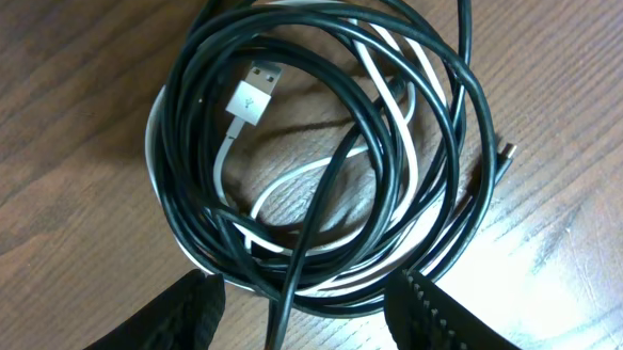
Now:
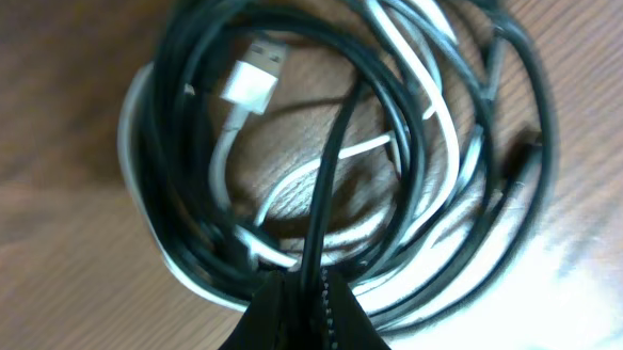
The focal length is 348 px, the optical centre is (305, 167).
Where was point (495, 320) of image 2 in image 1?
[478, 306]
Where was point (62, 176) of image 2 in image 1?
[88, 174]
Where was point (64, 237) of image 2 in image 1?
[89, 228]
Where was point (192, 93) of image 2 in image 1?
[201, 102]
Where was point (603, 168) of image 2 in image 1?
[571, 165]
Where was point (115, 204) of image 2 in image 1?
[134, 198]
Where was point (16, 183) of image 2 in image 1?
[48, 179]
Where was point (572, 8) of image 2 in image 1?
[536, 23]
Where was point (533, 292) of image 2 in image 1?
[512, 280]
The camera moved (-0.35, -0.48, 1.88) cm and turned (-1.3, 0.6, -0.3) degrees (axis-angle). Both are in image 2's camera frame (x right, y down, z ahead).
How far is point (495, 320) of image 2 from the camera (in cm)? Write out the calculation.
Same point in image 1: (478, 306)
Lens distortion: small
Without the rotation = (478, 306) rotated by (1.3, -0.6, 0.3) degrees = (471, 297)
Parallax in x = 471 - 495 = -24 px
Pixels from centre = 471 - 305 = 166 px
Depth = (focal length * move right - pixels from centre * move ahead) / parallax = (348 * (-0.35) - 166 * 1.88) / (-24) = (-121.8 - 312.08) / (-24) = -433.88 / (-24) = 18.1 cm
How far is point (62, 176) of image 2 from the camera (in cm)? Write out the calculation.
Same point in image 1: (88, 174)
Lens distortion: small
Without the rotation = (88, 174) rotated by (1.3, -0.6, 0.3) degrees = (83, 165)
Parallax in x = 83 - 62 = 21 px
Pixels from centre = 83 - 305 = -222 px
Depth = (focal length * move right - pixels from centre * move ahead) / parallax = (348 * (-0.35) - (-222) * 1.88) / 21 = (-121.8 - (-417.36)) / 21 = 295.56 / 21 = 14.1 cm
